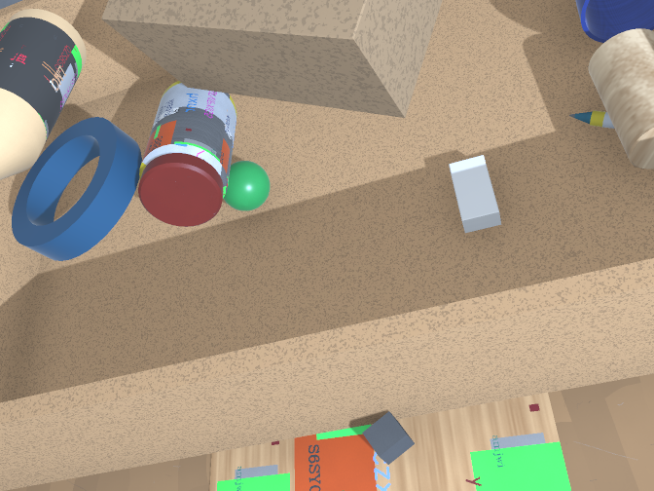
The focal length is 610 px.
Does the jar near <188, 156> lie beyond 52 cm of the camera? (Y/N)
N
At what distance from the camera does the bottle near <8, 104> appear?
Somewhere near 44 cm.
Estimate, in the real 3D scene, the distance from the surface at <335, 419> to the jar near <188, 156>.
Best guess: 20 cm.
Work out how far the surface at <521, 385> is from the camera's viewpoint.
It's roughly 34 cm from the lens.
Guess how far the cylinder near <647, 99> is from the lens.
It's 38 cm away.
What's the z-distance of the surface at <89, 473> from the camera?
Close to 42 cm.
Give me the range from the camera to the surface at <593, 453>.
The camera is 33 cm from the surface at <593, 453>.
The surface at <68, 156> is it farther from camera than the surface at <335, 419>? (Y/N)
Y
